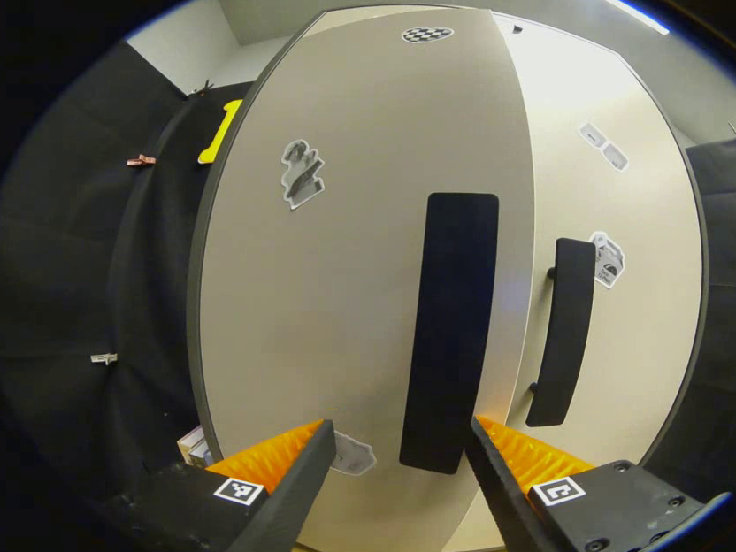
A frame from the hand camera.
Operator: depth of the spot at pixel (203, 446)
Robot: 319 mm
Operator: how much behind the spot at pixel (464, 287) is the spot at pixel (282, 186)
Robot: 60 mm
Operator: Work out how far the spot at pixel (494, 322) is from the camera's viewpoint.
Robot: 119 mm
Operator: Need the closer of the spot at pixel (489, 233) and the spot at pixel (351, 180) to the camera.
Robot: the spot at pixel (489, 233)
Operator: Work out how far the spot at pixel (299, 194) is from the camera's viewpoint.
Robot: 180 mm
